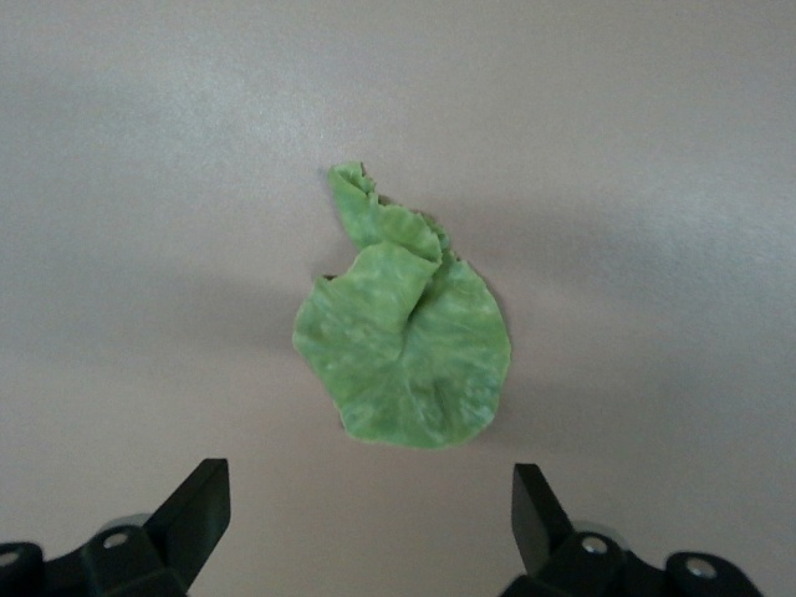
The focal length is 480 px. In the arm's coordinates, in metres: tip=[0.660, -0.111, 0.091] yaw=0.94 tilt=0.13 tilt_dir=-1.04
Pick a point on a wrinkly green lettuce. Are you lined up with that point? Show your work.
Wrinkly green lettuce: at (402, 335)
Going straight down, the gripper lands at: (391, 385)
Offset right in the image ≈ 0.006 m
Offset up in the image ≈ 0.028 m
Image right, in the arm's axes = (cos(yaw), sin(yaw)) = (cos(0.94), sin(0.94)) = (0.590, 0.808)
Image up, in the arm's axes = (-sin(yaw), cos(yaw)) = (-0.808, 0.590)
Move = offset right × image right + offset up × image up = 0.006 × (0.590, 0.808) + 0.028 × (-0.808, 0.590) = (-0.019, 0.021) m
New position = tip + move = (0.660, -0.111) + (-0.019, 0.021) = (0.641, -0.090) m
Distance to move = √((-0.019)² + 0.021²) = 0.028 m
Lined up (within 0.02 m)? 0.028 ≥ 0.02, so no
